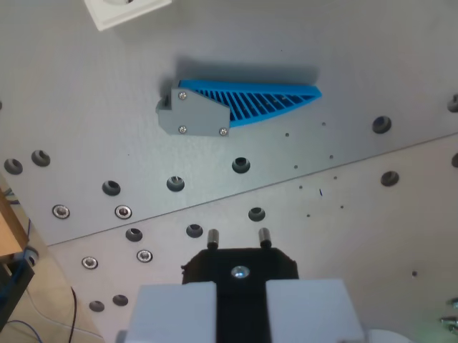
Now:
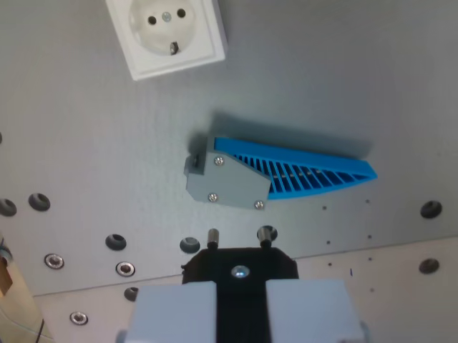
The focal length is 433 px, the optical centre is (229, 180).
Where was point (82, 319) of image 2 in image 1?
[93, 263]
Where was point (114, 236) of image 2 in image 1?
[109, 183]
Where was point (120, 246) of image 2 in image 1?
[115, 192]
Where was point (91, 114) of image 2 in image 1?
[72, 73]
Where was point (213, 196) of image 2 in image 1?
[183, 128]
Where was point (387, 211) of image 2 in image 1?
[342, 131]
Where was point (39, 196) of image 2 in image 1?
[40, 153]
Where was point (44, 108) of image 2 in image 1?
[32, 72]
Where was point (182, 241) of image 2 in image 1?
[168, 181]
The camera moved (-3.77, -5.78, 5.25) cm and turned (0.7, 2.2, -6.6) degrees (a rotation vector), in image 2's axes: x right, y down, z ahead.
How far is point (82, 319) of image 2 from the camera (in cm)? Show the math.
In image 1: (93, 263)
Lens distortion: small
Without the rotation = (93, 263) rotated by (-0.7, -2.2, 6.6) degrees = (65, 252)
Shift in y = 252 - 319 = -67 px
Pixels from centre = 252 - 180 = 72 px
Depth = (focal length * move down - pixels from centre * move ahead) / shift = (433 * (-5.78) - 72 * 5.25) / (-67) = (-2502.74 - 378) / (-67) = -2880.74 / (-67) = 43.0 cm
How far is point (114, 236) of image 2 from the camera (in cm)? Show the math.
In image 1: (109, 183)
Lens distortion: small
Without the rotation = (109, 183) rotated by (-0.7, -2.2, 6.6) degrees = (91, 173)
Shift in y = 173 - 236 = -63 px
Pixels from centre = 173 - 180 = -7 px
Depth = (focal length * move down - pixels from centre * move ahead) / shift = (433 * (-5.78) - (-7) * 5.25) / (-63) = (-2502.74 - (-36.75)) / (-63) = -2465.99 / (-63) = 39.1 cm
